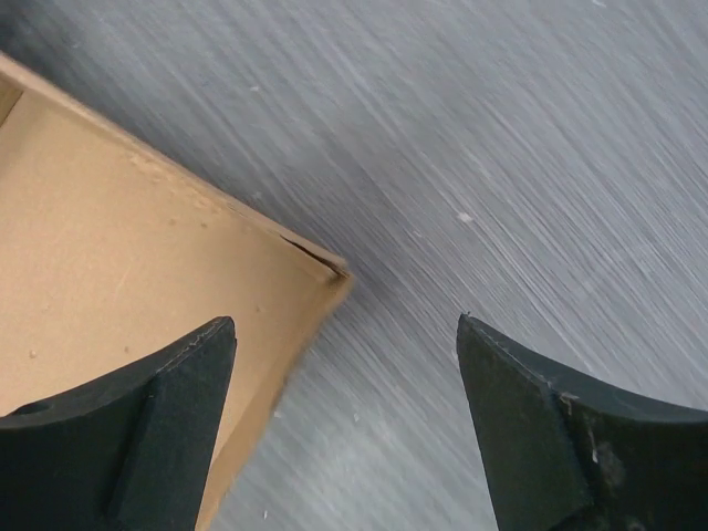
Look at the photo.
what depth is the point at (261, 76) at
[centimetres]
About 22.6 centimetres.

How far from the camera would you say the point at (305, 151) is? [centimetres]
About 22.9 centimetres.

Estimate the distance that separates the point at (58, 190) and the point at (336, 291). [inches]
About 5.9 inches.

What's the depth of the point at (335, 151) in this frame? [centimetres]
About 23.0 centimetres.

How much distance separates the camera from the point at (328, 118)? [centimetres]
About 23.0 centimetres.

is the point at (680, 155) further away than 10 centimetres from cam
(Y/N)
Y.

